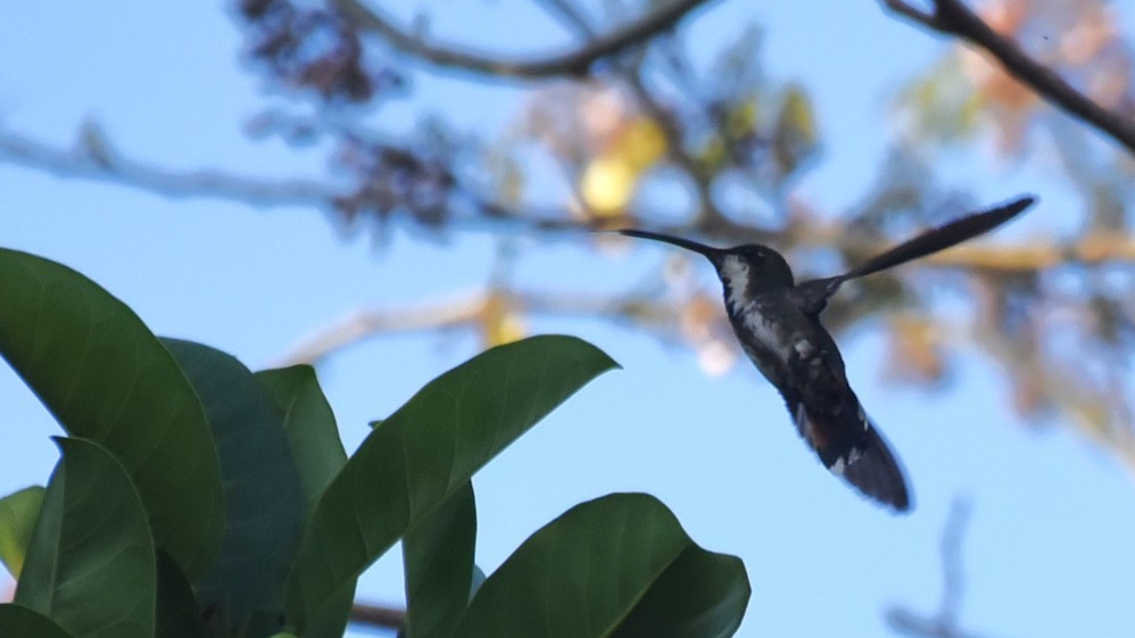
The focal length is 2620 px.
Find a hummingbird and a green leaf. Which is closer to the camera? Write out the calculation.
Hummingbird: pixel (812, 347), depth ≈ 67.9 cm
Green leaf: pixel (400, 503), depth ≈ 50.5 cm
Compare the depths: 50.5 < 67.9
Closer to the camera: green leaf
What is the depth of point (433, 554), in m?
0.53
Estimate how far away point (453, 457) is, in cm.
50.9
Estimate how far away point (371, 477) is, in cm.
50.4
